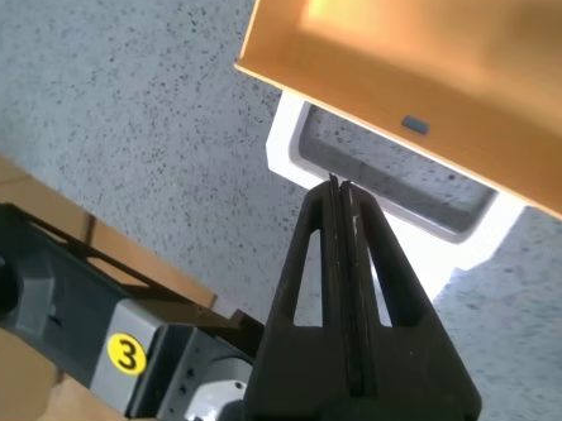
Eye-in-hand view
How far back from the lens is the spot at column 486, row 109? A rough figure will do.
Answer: 0.23 meters
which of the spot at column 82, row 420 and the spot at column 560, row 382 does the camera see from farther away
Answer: The spot at column 82, row 420
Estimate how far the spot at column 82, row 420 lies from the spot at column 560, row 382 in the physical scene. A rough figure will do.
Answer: 2.09 meters
